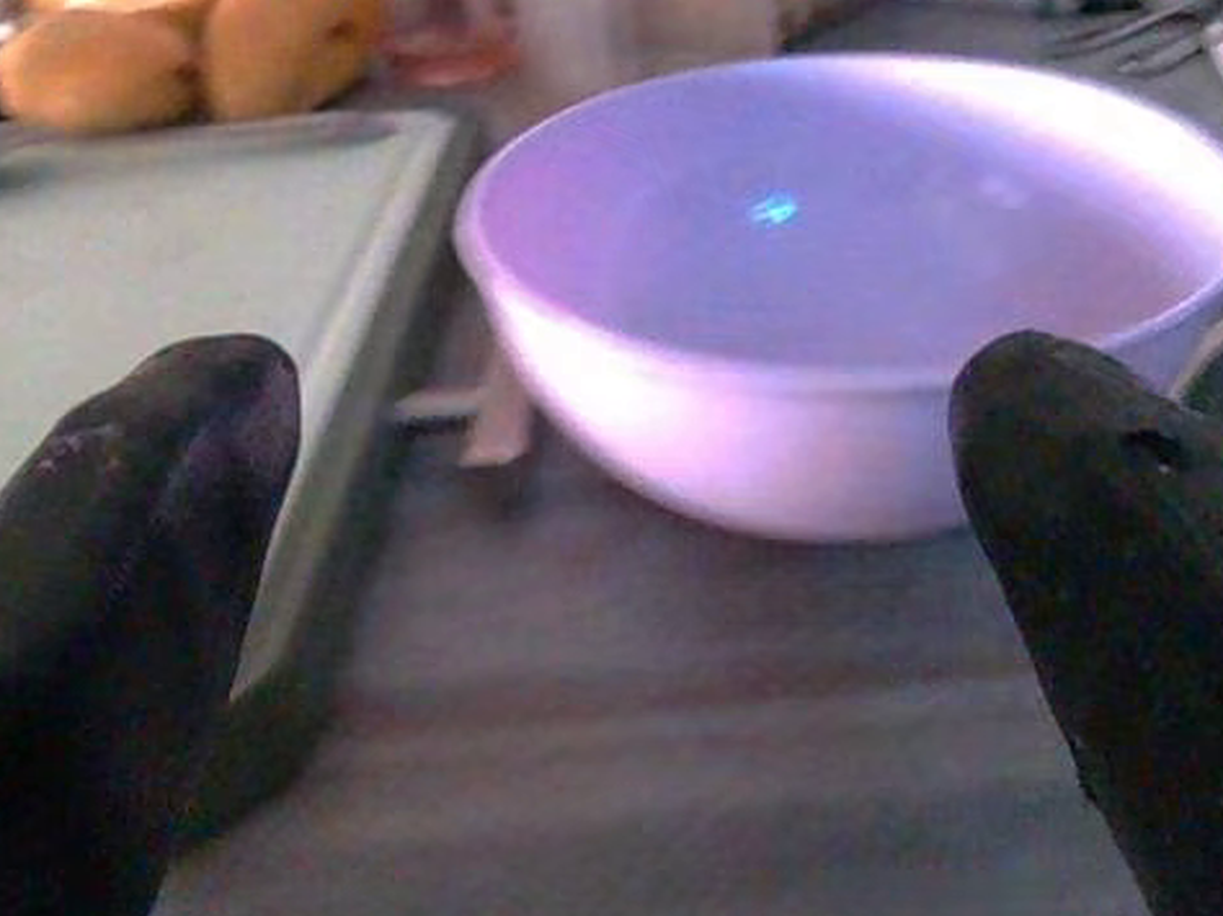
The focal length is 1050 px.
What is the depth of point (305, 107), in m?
0.422
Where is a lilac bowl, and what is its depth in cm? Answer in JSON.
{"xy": [845, 282], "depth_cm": 24.1}
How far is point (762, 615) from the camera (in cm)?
18.5
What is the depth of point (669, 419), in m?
0.156
